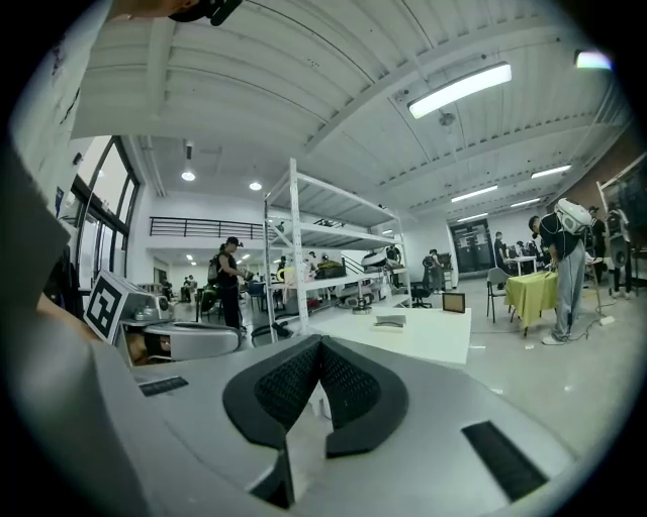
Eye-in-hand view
Between the table at pixel (x=434, y=339) and the surface at (x=392, y=327), the one that lies farther from the camera is the surface at (x=392, y=327).
The range from the camera to the surface at (x=405, y=166) is 2.4 m.
Out of the surface at (x=298, y=174) and the surface at (x=413, y=192), closest to the camera is the surface at (x=298, y=174).
The surface at (x=438, y=336) and the surface at (x=386, y=265) differ in depth, and the closer of them is the surface at (x=438, y=336).
The estimated depth of the surface at (x=412, y=276) from the camera is 4.8 m.
